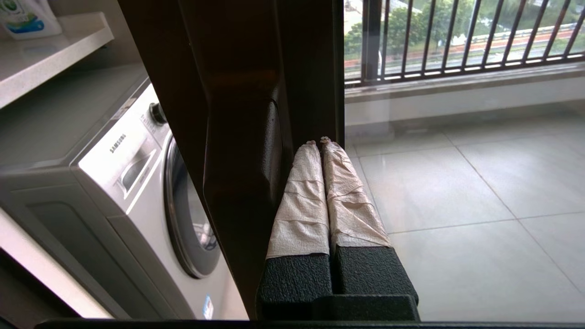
Can you estimate how far the point at (497, 35) is from the point at (45, 153)? Report lengths in centimetres. Number only. 225.9
Which sits closer to the camera, the point at (226, 295) or the point at (497, 35), in this frame? point at (226, 295)
How far into the scene is the point at (45, 153), counting from the camera? Report lengths in centimetres. Number only. 54.3
Find the distance between the point at (576, 115) and the camera. Report lengths in centimetres. Number only. 186.0
Okay, the point at (538, 277) versus the point at (123, 149): which one's closer to the camera? point at (123, 149)
How far away from the viewer does the point at (418, 51) sit? Report lengths in centimetres. Number only. 185.0
what's the real distance the point at (576, 115) to the point at (226, 295)
Report lengths in centimetres. Number only. 234.0
